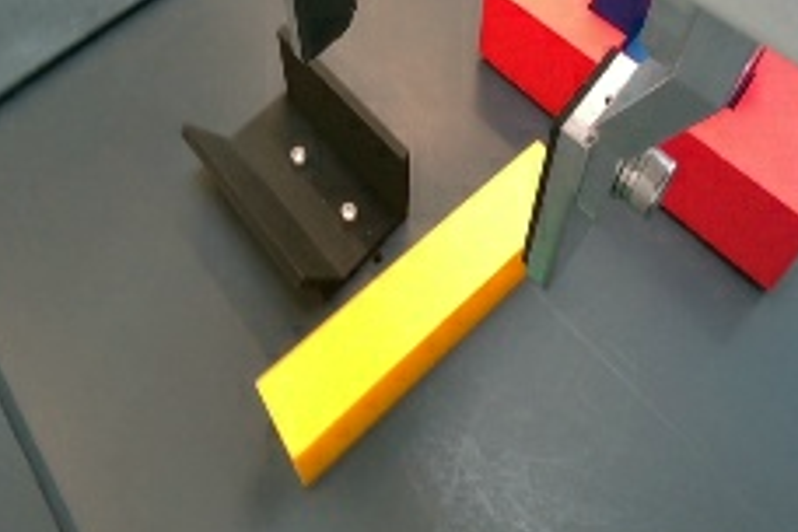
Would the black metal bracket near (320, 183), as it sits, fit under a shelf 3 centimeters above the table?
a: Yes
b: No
b
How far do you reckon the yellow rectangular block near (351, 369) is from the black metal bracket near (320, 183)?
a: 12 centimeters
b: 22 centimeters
a
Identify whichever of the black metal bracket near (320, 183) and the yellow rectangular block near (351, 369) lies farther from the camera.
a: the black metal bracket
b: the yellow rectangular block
a
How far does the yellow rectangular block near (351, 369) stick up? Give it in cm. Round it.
4 centimeters.
